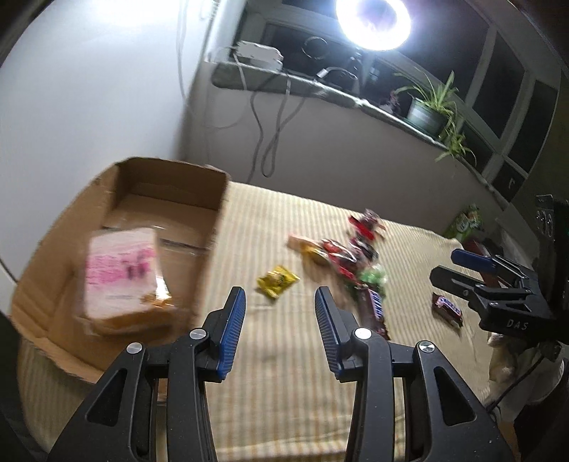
> distance camera the green box seen at (464,221)
In inches, please. Round it.
approximately 29 inches
> Along the viewing direction, how far away is the pink-and-white packet seen at (120,277)? In inches, please. Round it.
approximately 6 inches
> What's the distance from my viewpoint to the open cardboard box seen at (199,227)? In inches, please. Round it.
approximately 10 inches
> Let me know the depth of the beige striped cloth seen at (270,372). In inches, please. Round it.
approximately 7 inches
> If you measured straight from the green box seen at (464,221) to the pink-and-white packet seen at (120,277) with a ruler, what would you get? In inches, please. Round it.
approximately 46 inches
> i need the depth for the surface at (378,118)
In inches, please. Round it.
approximately 22 inches
> Farther one, the potted plant seen at (431,106) or the yellow packet seen at (277,280)?
the potted plant
> Report the depth value at the surface at (333,81). In inches, please. Round it.
approximately 23 inches
